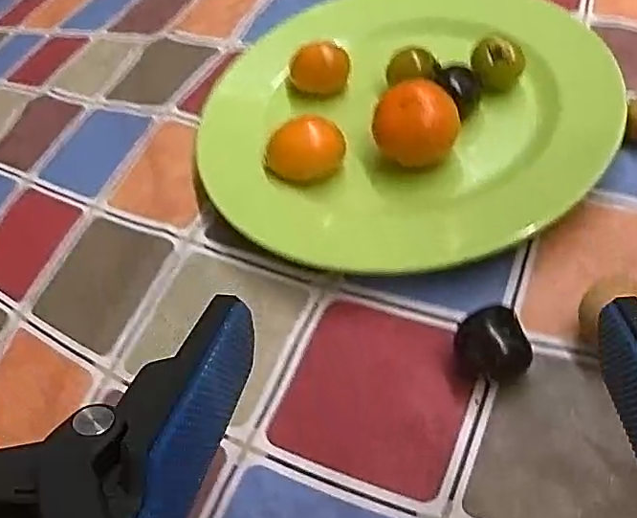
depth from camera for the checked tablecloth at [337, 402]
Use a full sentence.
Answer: Measured from the camera, the checked tablecloth at [337, 402] is 220 mm away.
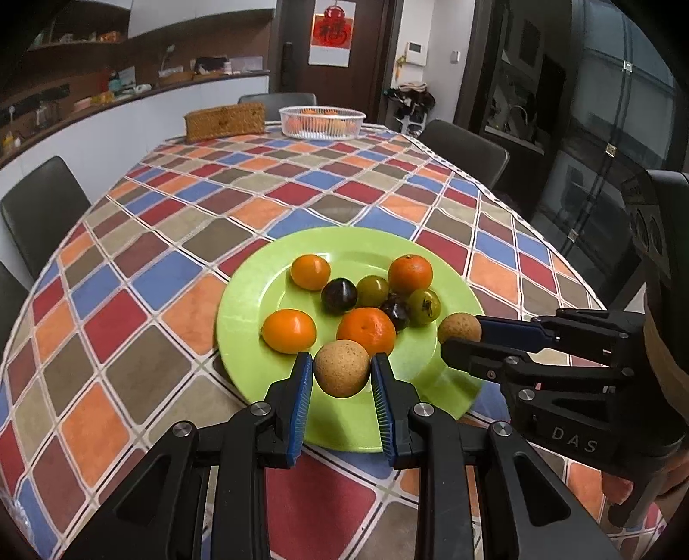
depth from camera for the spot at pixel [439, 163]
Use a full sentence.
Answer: Measured from the camera, the spot at pixel [439, 163] is 625 mm away.
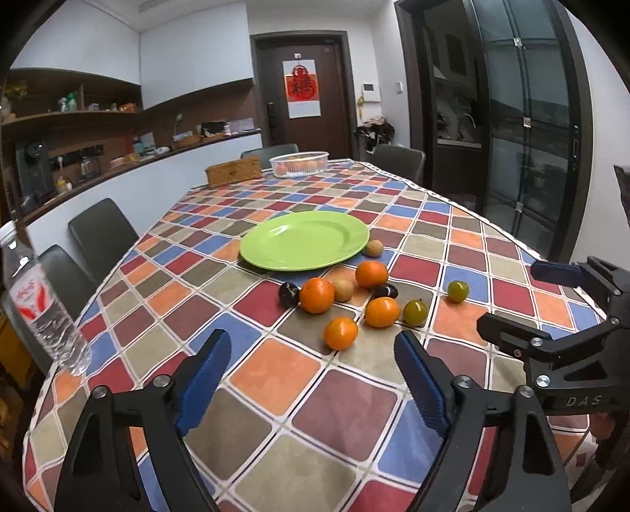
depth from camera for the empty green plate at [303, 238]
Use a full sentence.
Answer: Measured from the camera, the empty green plate at [303, 238] is 431 mm away.
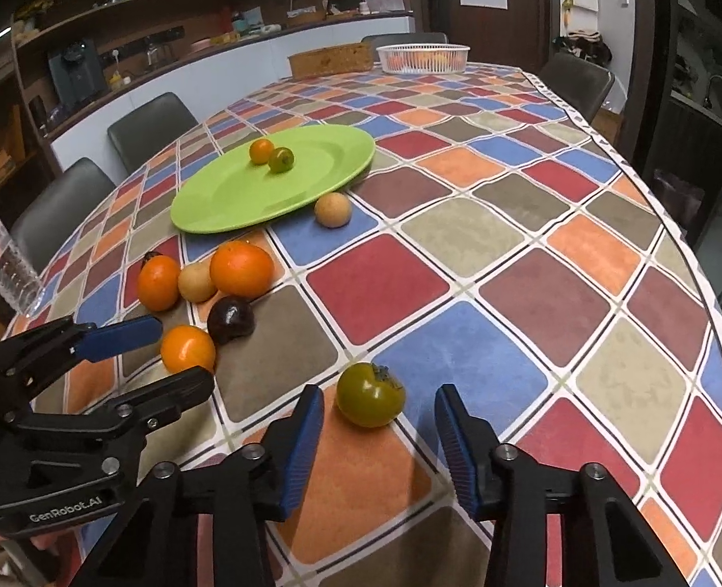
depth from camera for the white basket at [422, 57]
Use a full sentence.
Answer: Measured from the camera, the white basket at [422, 57] is 604 mm away.
